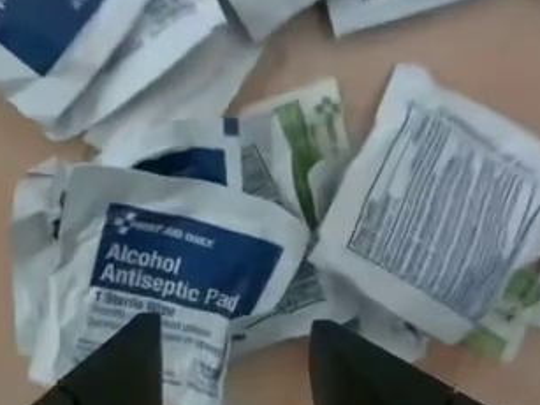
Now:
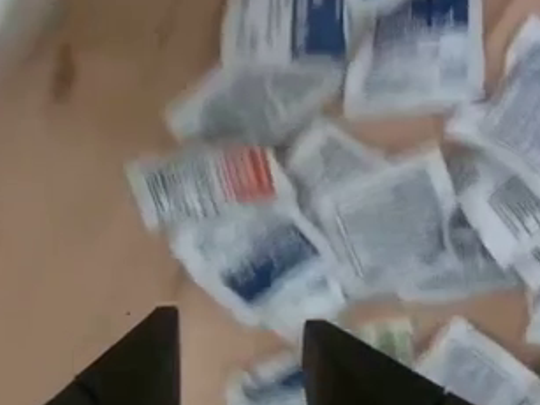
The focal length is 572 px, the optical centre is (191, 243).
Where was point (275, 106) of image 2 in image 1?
out of view
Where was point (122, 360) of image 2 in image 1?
on the gripper
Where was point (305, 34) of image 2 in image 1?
out of view
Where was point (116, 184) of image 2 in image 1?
out of view
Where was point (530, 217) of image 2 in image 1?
out of view
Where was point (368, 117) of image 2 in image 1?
out of view
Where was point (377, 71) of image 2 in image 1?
out of view
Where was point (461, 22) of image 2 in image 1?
out of view
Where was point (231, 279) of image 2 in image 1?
out of view
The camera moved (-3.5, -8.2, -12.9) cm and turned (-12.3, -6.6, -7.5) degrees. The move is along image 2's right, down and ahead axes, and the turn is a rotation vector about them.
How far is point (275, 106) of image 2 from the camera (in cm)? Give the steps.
Match in image 1: out of view, so can't triangulate
Depth by eye ≈ 19.6 cm
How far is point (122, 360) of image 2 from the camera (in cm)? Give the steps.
Match in image 1: it moves with the camera, so can't triangulate
Depth by eye ≈ 8.5 cm
